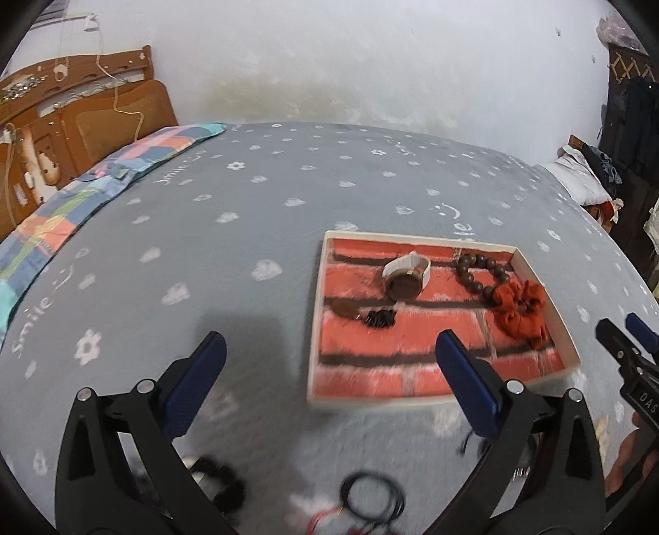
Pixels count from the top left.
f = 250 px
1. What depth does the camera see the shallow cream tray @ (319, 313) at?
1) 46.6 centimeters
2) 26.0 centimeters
2
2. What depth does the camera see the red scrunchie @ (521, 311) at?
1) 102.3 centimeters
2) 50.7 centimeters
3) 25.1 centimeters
3
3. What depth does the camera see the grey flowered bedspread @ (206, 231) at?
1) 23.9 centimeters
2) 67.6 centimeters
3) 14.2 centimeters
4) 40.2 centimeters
4
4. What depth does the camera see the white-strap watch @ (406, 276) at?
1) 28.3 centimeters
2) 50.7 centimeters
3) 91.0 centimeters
1
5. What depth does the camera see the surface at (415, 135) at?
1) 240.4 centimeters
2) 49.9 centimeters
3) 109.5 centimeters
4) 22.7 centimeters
3
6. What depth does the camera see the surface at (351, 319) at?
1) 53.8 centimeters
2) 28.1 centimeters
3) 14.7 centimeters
2
